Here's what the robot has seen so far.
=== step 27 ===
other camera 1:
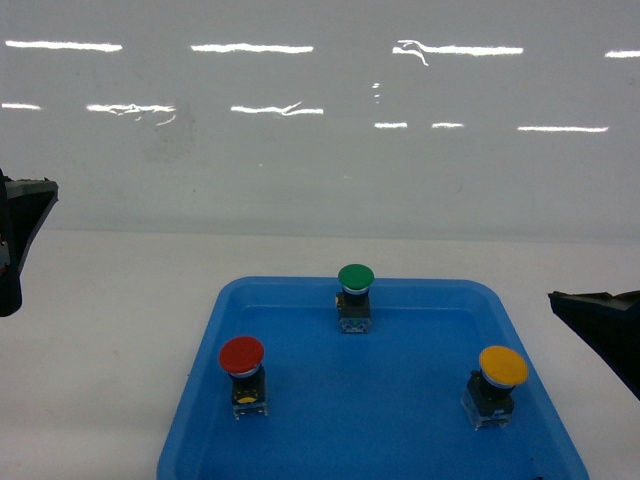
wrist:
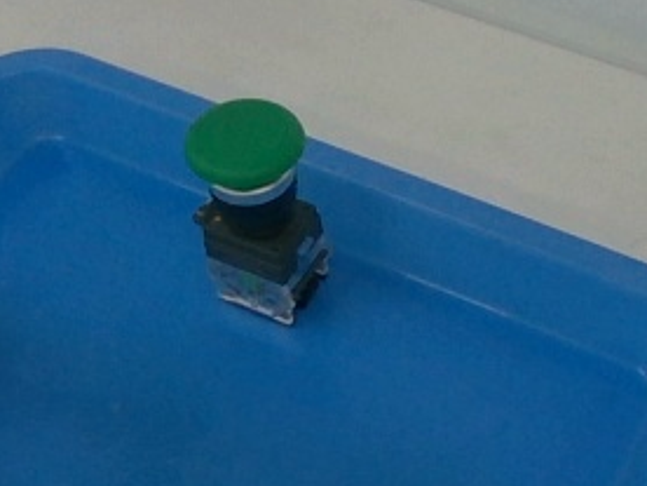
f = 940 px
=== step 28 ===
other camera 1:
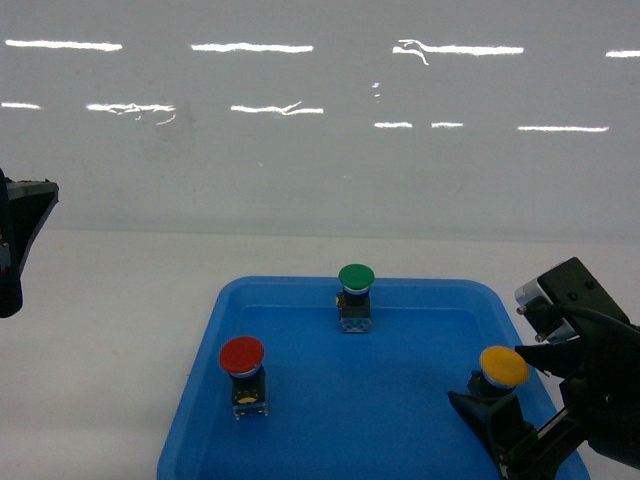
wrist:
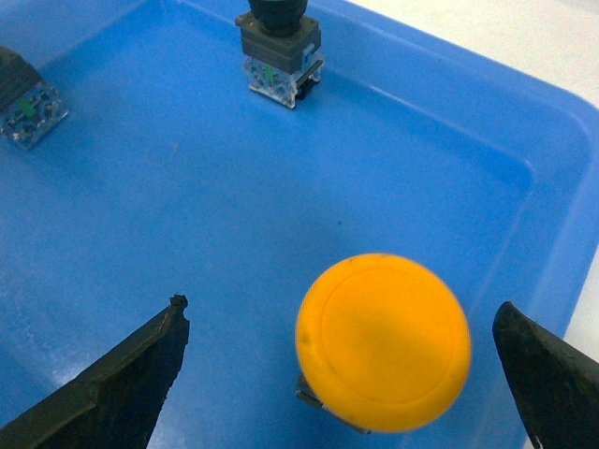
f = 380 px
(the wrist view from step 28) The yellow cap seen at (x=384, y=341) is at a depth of 76 millimetres.
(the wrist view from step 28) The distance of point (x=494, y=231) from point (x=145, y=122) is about 188 millimetres.
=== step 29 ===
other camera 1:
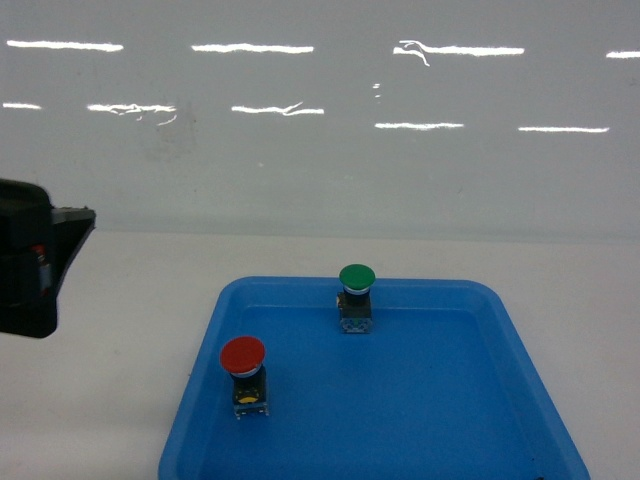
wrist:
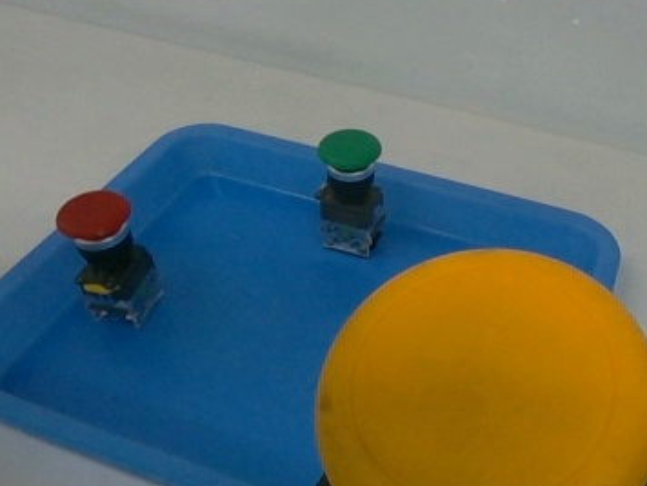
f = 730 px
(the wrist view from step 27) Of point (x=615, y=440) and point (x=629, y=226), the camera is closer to point (x=615, y=440).
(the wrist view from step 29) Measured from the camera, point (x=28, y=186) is 546 millimetres away.
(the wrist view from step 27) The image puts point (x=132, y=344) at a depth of 341 millimetres.
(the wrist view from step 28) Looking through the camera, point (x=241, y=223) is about 174 millimetres away.
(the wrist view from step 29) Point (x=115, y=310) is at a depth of 419 millimetres.
